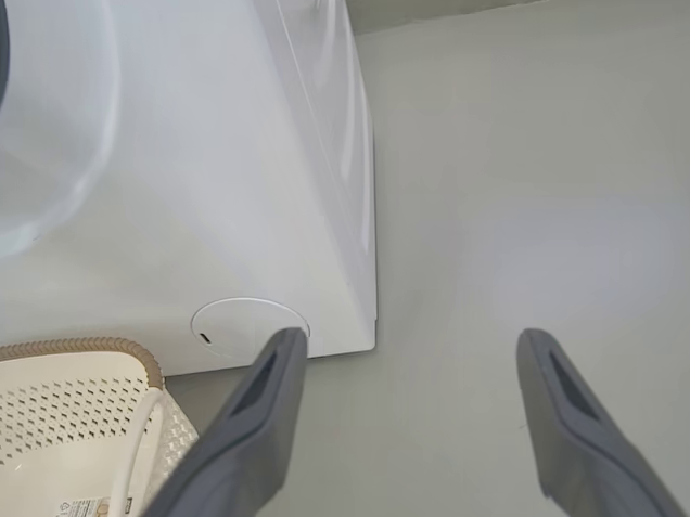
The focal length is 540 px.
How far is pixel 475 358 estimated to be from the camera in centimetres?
50.5

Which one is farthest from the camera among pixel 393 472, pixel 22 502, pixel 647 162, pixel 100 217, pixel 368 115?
pixel 368 115

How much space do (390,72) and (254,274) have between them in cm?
56.7

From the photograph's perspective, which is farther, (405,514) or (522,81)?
(522,81)

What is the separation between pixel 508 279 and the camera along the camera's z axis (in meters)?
0.556

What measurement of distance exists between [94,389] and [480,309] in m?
0.370

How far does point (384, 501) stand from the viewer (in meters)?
0.441

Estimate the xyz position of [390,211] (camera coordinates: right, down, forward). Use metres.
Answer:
(0.057, -0.058, 0.661)

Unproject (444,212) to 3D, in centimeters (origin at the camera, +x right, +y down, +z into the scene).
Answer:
(12.1, -5.6, 64.1)

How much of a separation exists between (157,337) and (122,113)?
9.63 inches

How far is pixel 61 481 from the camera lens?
20.98 inches

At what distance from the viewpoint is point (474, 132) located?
72.4 cm

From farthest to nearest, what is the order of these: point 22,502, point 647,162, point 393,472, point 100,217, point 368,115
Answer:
point 368,115, point 647,162, point 22,502, point 393,472, point 100,217

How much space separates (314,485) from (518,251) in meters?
0.317

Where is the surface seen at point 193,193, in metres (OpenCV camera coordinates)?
(-0.101, -0.044, 0.371)

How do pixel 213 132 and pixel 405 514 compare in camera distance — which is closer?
pixel 213 132

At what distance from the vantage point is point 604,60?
29.84 inches

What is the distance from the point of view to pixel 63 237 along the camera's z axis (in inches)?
15.98

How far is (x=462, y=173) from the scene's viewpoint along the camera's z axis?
26.67 inches

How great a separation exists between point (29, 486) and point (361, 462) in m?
0.331

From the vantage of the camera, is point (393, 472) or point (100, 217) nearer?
point (100, 217)

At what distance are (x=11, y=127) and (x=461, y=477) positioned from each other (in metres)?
0.417

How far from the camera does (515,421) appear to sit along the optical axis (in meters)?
0.455
